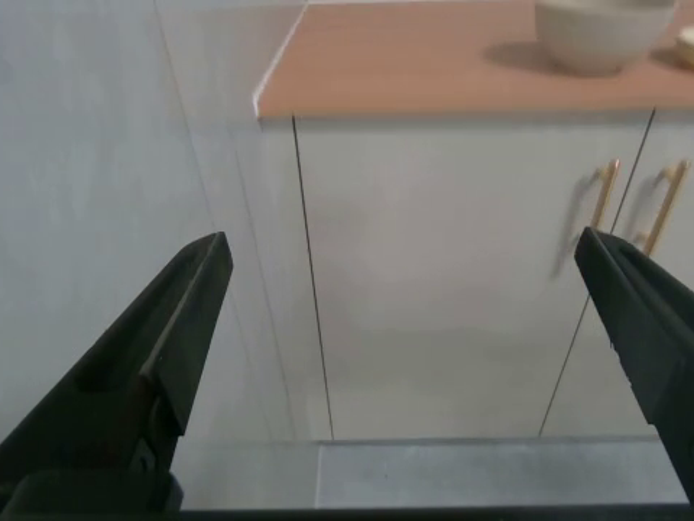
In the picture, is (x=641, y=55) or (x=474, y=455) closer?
(x=641, y=55)

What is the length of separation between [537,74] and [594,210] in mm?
185

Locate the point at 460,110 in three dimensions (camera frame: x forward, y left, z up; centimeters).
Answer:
(48.5, -11.9, 15.5)

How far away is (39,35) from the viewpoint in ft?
0.609

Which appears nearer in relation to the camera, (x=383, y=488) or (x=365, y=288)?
(x=365, y=288)

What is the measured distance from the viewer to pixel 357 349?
28.75 inches

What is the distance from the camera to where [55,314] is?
0.198 metres

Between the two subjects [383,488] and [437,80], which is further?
[383,488]

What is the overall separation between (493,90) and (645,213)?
26.8 centimetres

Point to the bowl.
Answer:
(602, 34)

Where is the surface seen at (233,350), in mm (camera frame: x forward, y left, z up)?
(423, 100, -80)

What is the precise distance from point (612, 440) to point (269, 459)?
766mm

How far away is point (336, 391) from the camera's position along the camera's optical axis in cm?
80.0

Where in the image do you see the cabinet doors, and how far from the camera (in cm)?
(446, 275), 63.8 cm

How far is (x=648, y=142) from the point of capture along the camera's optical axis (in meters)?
0.513

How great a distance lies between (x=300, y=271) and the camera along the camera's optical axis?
63.1 centimetres

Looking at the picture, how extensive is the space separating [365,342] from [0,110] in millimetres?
598

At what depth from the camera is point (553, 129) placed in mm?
501

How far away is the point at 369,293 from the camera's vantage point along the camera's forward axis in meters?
0.658
